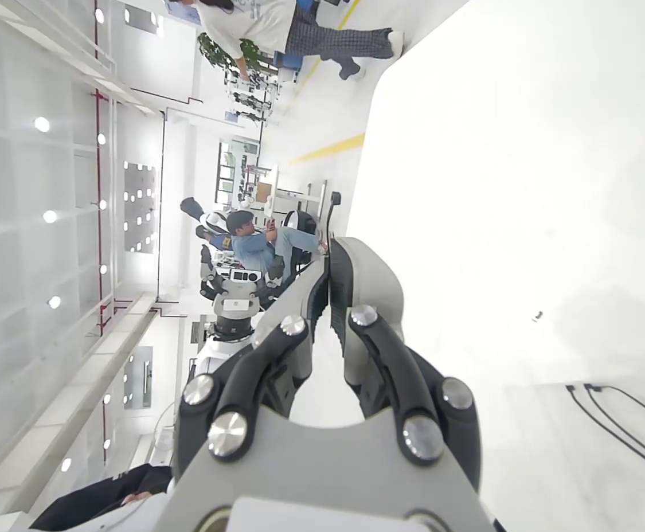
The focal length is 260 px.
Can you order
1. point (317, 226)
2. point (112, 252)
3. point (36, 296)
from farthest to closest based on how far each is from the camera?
1. point (112, 252)
2. point (36, 296)
3. point (317, 226)

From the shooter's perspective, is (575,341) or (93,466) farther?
(93,466)

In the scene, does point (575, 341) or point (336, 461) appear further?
point (575, 341)

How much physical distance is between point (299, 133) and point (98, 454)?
759.8 cm

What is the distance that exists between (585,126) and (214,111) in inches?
306.02

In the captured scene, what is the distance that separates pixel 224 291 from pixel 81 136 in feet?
23.44

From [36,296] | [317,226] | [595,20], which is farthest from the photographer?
[36,296]

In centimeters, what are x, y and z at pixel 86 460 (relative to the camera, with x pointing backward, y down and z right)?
(-528.3, 377.9, -459.8)

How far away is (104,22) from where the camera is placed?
5.11 meters

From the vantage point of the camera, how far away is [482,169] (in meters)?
0.30

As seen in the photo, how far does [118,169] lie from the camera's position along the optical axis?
6.05 meters

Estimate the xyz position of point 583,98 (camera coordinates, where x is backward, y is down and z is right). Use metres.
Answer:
(-0.212, -0.147, 0.228)

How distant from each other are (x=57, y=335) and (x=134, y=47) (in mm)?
6251

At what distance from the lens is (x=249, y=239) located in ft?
7.59

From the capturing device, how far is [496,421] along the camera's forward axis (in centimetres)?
26.8

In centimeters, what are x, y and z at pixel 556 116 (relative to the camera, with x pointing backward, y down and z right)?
(-23.1, -14.2, 22.2)

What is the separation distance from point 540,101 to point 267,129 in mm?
7477

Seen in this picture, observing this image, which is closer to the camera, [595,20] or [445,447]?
[445,447]

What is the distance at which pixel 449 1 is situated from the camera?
1.30 metres

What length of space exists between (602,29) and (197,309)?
742.7 cm

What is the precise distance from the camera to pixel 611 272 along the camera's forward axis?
0.628ft

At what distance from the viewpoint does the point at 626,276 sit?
0.18 meters

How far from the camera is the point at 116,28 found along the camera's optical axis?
5.38m
